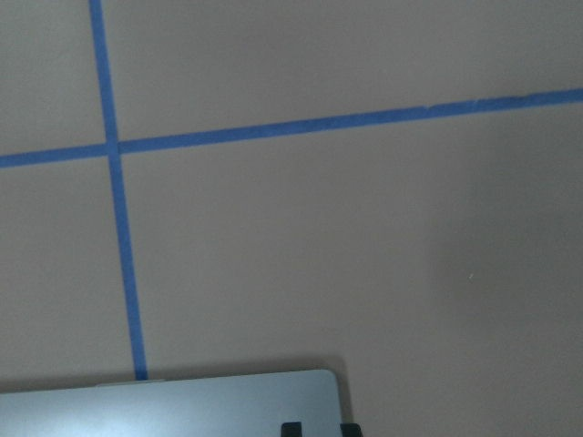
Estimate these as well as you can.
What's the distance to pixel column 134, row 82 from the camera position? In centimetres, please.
31.9 centimetres
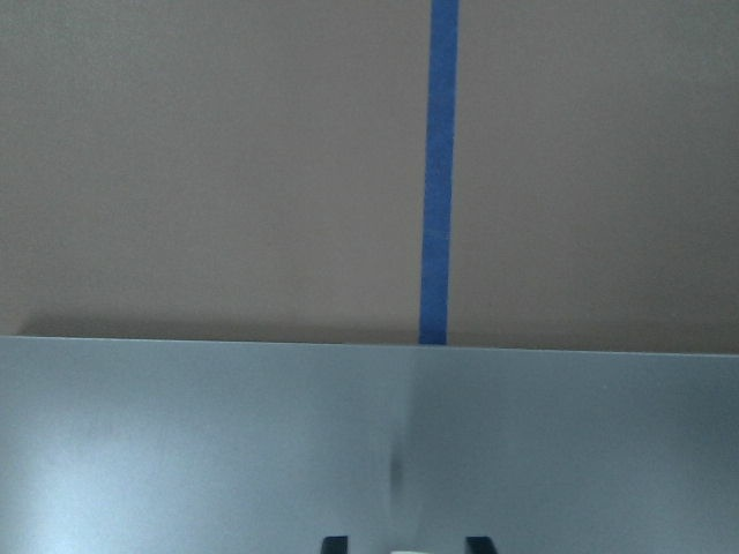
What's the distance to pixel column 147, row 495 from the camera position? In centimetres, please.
18.6 centimetres
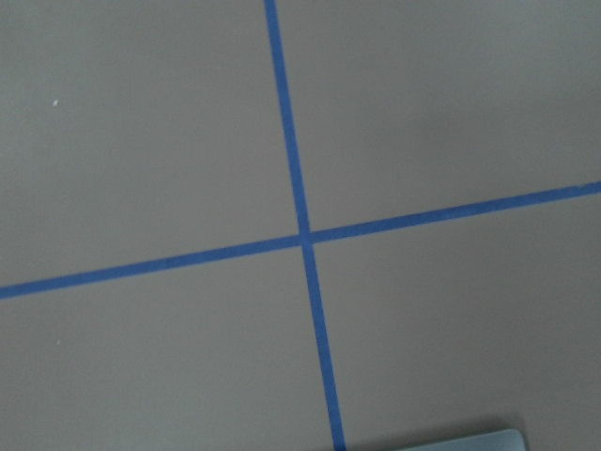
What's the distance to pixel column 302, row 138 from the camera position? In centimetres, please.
37.1 centimetres
